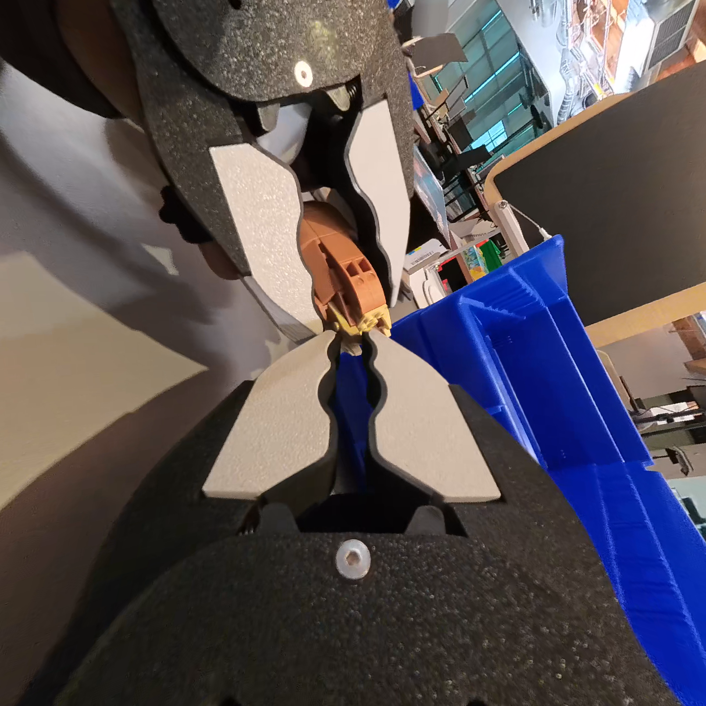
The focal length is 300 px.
From the viewpoint of this photo, pixel (199,505) is 6.1 cm away.
Of pixel (388,531) and pixel (598,425), the more remote from the camera is pixel (598,425).
The distance from the camera to pixel (658,24) is 268.7 cm.
In the comparison between pixel (572,270) and pixel (249,445), the closer to the camera is pixel (249,445).
Pixel (621,236) appears at a camera distance of 43.8 cm.
The vector from pixel (598,425) to pixel (249,445) has a length of 42.3 cm.
